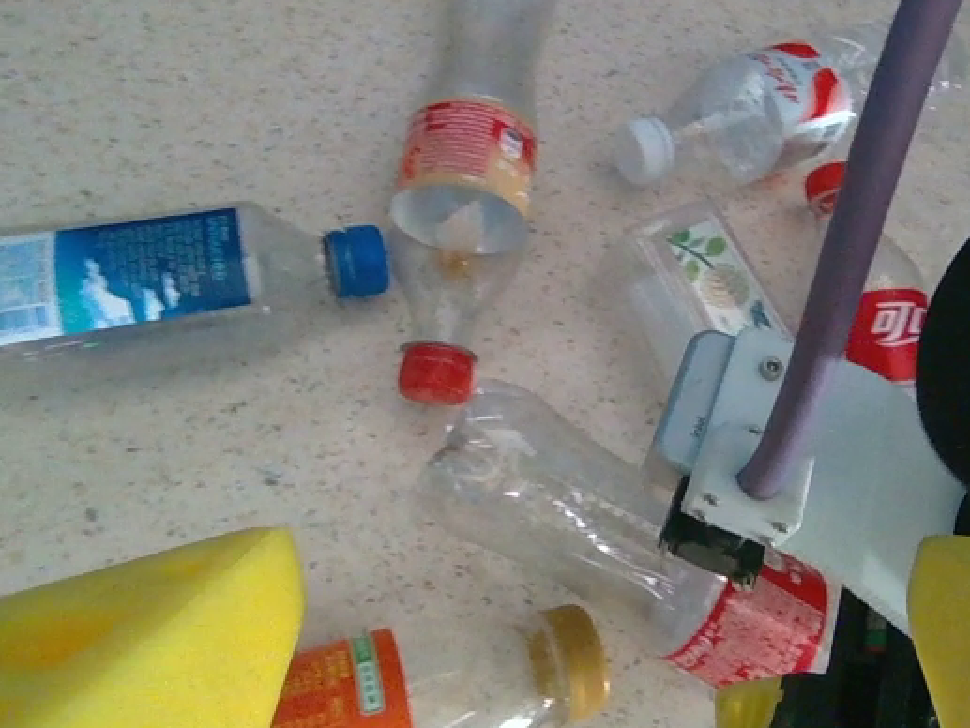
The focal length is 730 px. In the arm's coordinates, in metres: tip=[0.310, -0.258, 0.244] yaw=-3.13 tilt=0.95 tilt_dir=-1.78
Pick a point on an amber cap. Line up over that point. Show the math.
Amber cap: pixel (571, 663)
Spot straight below the gripper: (437, 623)
Offset right in the picture ≈ 0.046 m
Offset up in the picture ≈ -0.014 m
Picture right, in the arm's axes = (cos(yaw), sin(yaw)) = (cos(-3.13), sin(-3.13)) = (-1.000, -0.012)
Picture up, in the arm's axes = (-sin(yaw), cos(yaw)) = (0.012, -1.000)
Move = offset right × picture right + offset up × picture up = 0.046 × (-1.000, -0.012) + (-0.014) × (0.012, -1.000) = (-0.046, 0.013) m
Target = tip + move = (0.310, -0.258) + (-0.046, 0.013) = (0.264, -0.245) m
Distance to move = √((-0.046)² + 0.013²) = 0.048 m
Lined up before the move (within 0.02 m)? 0.048 ≥ 0.02, so no
